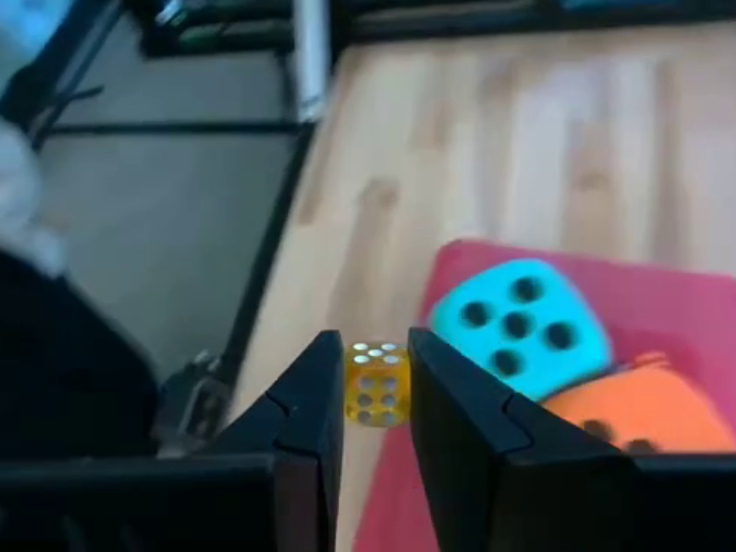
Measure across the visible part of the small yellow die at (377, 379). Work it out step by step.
Real size: about 1.6 cm
Opposite edges: (377, 344), (377, 427)
Apparent size = 427 - 344 = 83 px
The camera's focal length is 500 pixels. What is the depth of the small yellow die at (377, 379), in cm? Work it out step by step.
Distance from the camera = focal length * real size / apparent size = 500 * 1.6 / 83 = 9.6 cm
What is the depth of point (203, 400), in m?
0.357
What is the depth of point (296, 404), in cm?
7.1
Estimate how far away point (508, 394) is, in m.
0.074
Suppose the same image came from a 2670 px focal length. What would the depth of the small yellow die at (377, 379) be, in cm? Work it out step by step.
Distance from the camera = focal length * real size / apparent size = 2670 * 1.6 / 83 = 51.5 cm
